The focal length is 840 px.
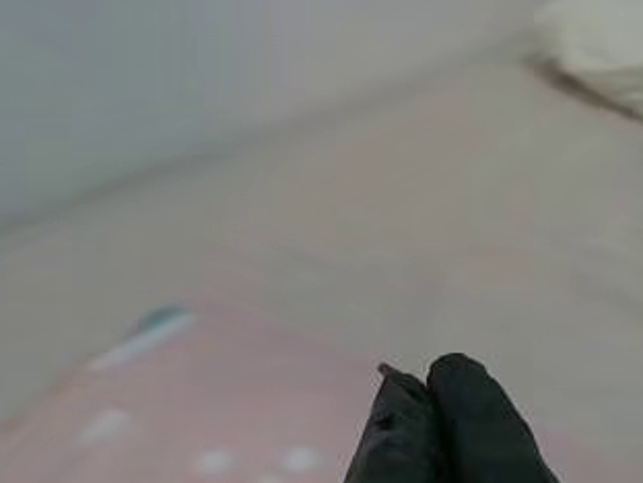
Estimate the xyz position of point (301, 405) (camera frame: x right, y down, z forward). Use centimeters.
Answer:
(-0.8, 7.2, 36.5)

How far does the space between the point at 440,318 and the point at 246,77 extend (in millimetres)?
377

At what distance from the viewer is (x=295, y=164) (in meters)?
0.842

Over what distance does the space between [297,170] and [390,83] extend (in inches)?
6.66

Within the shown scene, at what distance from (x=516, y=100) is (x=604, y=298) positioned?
316 millimetres

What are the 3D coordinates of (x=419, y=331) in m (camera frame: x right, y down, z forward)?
(0.071, 0.065, 0.603)

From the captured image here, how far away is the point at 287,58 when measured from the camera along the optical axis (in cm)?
87.7

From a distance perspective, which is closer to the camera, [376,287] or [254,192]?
[376,287]

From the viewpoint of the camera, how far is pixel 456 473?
76 mm

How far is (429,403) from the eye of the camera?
8.8cm

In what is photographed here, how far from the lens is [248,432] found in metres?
0.350

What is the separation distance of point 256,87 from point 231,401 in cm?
55.5

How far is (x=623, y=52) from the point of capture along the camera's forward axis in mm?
799

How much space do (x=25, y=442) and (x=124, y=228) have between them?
0.445m

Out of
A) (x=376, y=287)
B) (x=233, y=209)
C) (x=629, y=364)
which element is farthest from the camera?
(x=233, y=209)

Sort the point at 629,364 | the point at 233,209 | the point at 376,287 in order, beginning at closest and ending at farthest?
the point at 629,364, the point at 376,287, the point at 233,209

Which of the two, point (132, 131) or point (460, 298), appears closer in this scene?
point (460, 298)

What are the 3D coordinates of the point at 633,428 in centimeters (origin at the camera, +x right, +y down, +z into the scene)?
(18.9, 11.2, 49.5)

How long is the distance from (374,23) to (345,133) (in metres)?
0.120

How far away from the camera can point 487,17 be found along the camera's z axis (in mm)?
933

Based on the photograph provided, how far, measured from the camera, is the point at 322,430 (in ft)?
1.147

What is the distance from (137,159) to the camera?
870 millimetres

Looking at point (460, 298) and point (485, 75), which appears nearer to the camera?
point (460, 298)
